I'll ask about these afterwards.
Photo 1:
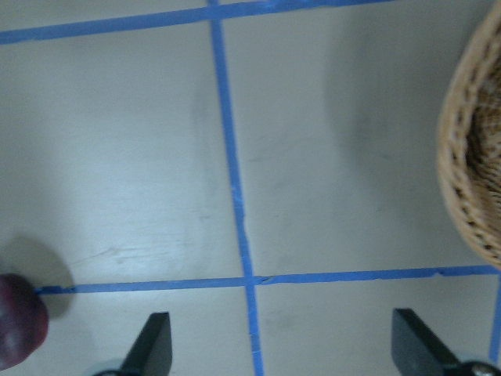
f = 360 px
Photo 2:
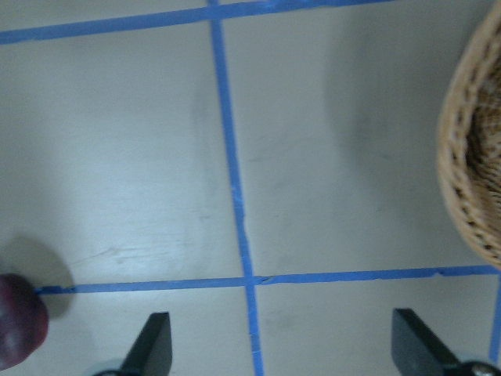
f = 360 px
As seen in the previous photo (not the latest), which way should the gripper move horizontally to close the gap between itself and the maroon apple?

Left

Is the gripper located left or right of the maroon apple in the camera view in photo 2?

Right

